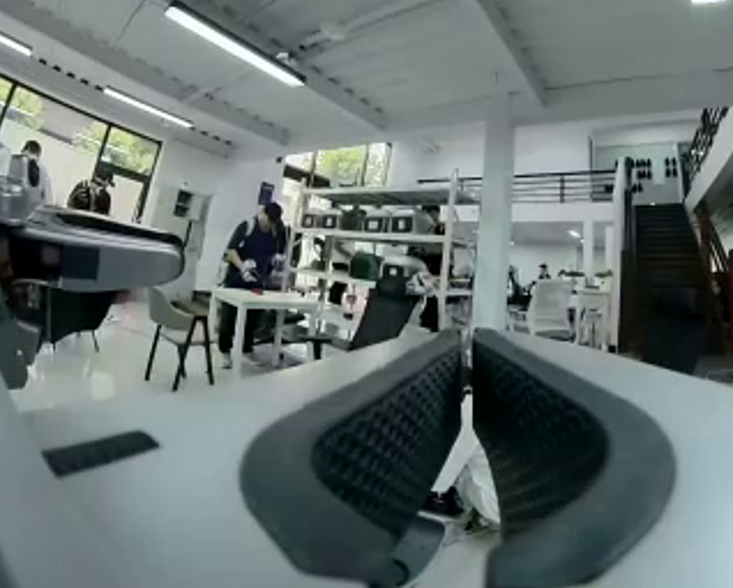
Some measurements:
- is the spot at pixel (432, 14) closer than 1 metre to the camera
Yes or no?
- no
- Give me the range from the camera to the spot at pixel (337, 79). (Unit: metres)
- ~3.119 metres
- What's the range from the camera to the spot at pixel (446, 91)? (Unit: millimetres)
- ~2910 millimetres
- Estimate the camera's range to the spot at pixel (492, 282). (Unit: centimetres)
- ~284.5 centimetres
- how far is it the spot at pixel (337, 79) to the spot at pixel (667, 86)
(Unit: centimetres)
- ~314.3 centimetres
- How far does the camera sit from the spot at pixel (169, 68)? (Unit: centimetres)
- ~348.0 centimetres
